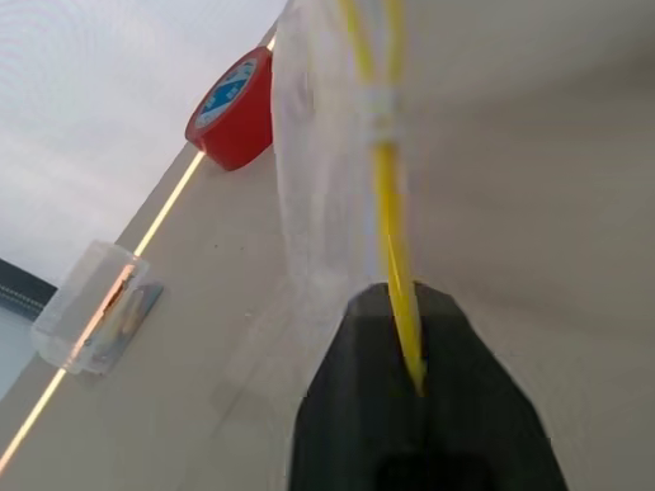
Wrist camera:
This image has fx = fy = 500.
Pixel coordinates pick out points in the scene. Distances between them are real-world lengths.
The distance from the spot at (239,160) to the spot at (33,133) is 17.1 in.
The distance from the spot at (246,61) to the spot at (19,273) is 19.9 in.
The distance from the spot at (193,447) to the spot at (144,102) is 24.8 in.
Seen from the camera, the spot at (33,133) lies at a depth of 28.1 in.
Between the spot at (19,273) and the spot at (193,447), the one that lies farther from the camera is the spot at (19,273).
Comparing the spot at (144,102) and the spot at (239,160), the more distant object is the spot at (144,102).
